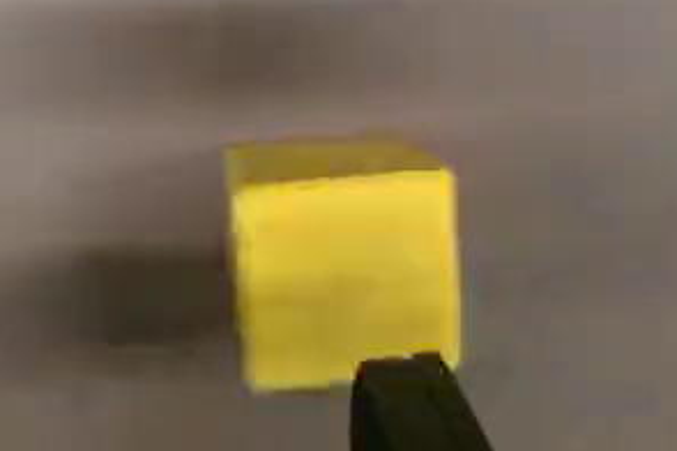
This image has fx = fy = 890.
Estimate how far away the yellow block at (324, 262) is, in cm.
20.0
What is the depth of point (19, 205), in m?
0.246
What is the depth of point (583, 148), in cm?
25.2
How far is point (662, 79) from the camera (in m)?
0.251
